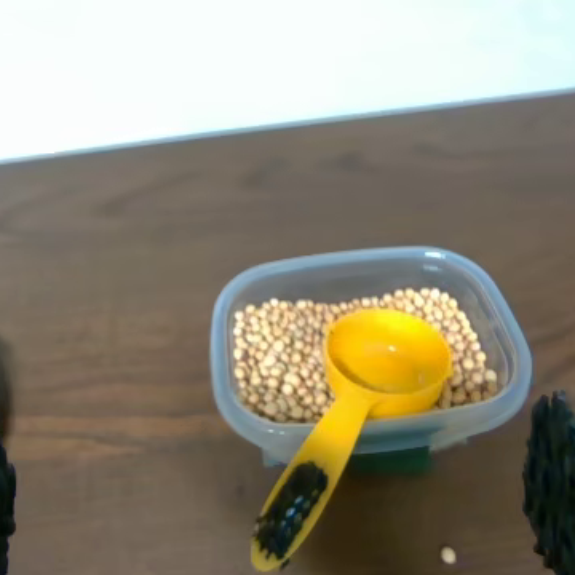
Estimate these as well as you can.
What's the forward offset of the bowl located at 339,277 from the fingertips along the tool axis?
~217 mm
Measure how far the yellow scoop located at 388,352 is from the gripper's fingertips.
~202 mm
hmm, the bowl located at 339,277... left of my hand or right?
right
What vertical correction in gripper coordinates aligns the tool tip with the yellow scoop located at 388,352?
80 mm down
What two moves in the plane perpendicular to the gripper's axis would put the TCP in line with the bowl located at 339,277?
50 mm right, then 55 mm down
